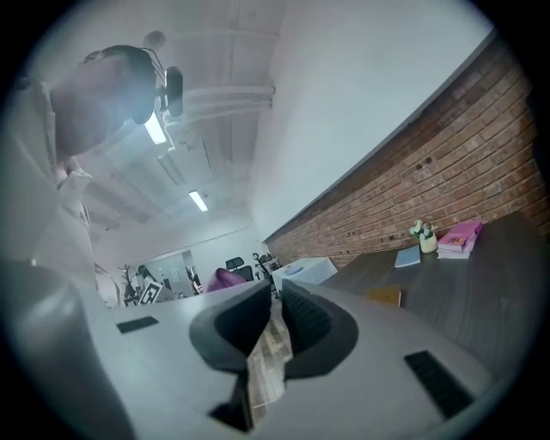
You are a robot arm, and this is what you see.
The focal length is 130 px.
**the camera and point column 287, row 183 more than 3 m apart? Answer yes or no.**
no

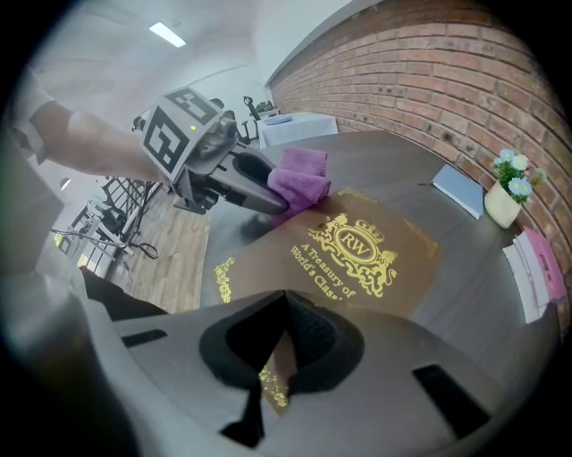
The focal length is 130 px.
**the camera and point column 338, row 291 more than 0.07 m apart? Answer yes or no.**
yes

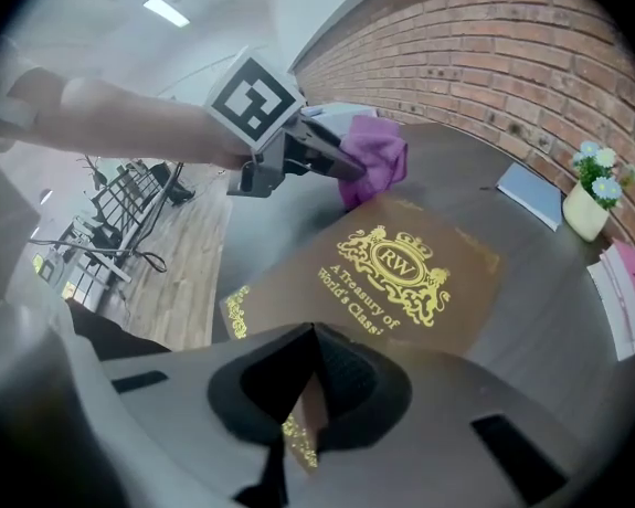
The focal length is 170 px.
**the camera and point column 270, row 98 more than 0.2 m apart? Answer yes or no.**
no

